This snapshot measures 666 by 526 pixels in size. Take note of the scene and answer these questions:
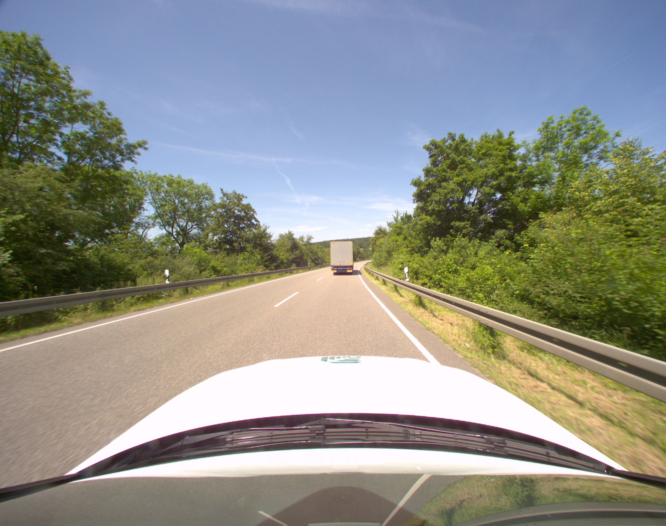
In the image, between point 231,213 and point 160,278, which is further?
point 231,213

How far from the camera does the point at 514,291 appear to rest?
325 inches

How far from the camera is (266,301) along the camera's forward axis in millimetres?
10136

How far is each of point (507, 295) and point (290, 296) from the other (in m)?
8.37

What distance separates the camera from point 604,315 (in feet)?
16.3

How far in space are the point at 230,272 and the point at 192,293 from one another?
10552 millimetres

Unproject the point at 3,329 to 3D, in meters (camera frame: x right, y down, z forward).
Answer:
(-8.86, 1.79, 6.61)

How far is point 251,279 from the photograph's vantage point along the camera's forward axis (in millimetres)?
19523

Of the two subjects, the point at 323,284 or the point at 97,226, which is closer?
the point at 97,226

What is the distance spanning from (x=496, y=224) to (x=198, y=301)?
19.7m

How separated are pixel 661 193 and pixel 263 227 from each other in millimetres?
31957

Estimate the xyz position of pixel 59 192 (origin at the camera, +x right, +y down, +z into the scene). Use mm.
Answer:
(-10786, -2645, 9656)

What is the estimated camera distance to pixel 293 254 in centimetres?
4693

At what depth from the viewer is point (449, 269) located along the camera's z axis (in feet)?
44.0

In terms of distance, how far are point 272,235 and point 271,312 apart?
26950mm

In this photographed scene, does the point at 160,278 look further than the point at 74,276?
Yes

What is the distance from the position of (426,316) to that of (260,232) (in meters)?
28.9

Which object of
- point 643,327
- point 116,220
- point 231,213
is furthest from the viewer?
point 231,213

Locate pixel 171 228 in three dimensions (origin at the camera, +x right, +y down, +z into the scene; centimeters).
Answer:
(-2396, -471, 3589)

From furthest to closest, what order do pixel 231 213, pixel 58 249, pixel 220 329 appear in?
pixel 231 213 → pixel 58 249 → pixel 220 329

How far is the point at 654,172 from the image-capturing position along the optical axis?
923 cm

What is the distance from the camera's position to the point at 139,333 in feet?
18.1

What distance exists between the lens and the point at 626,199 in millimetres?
8788
